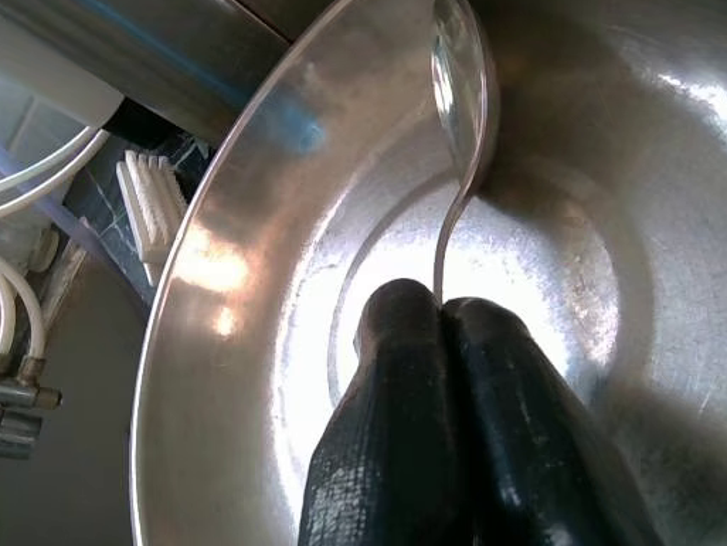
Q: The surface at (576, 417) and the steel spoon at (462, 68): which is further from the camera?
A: steel spoon at (462, 68)
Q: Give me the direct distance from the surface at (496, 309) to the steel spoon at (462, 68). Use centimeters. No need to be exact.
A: 7
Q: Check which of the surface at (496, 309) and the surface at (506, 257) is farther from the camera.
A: surface at (506, 257)
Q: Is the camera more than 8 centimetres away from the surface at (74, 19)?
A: Yes
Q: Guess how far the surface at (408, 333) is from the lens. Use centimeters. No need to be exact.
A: 7
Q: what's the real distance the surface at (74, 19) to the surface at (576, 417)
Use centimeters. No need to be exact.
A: 20
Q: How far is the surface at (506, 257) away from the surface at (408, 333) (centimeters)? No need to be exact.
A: 6
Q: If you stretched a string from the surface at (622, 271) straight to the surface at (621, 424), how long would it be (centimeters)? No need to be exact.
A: 3
